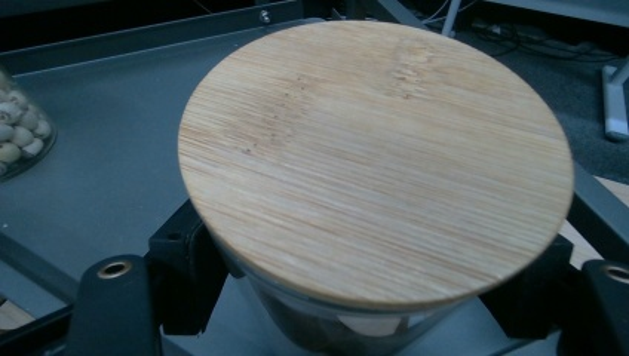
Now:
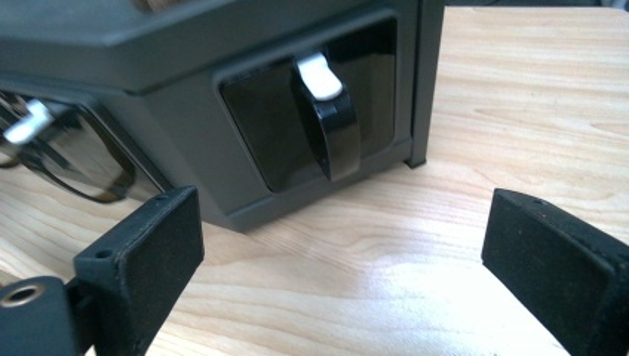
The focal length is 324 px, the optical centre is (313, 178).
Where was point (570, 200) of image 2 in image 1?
out of view
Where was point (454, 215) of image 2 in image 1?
out of view
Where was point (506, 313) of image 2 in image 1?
out of view
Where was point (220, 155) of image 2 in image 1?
out of view
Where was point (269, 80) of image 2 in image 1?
out of view
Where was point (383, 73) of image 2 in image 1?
out of view
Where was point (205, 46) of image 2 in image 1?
out of view
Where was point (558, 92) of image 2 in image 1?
out of view
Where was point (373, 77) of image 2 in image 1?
out of view
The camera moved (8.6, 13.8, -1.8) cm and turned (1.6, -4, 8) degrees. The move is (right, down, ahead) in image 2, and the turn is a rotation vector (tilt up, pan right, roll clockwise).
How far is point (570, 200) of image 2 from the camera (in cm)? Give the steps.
Match in image 1: out of view, so can't triangulate
Depth ≈ 19.1 cm
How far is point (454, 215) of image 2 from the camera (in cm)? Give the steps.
Match in image 1: out of view, so can't triangulate
Depth ≈ 20.0 cm
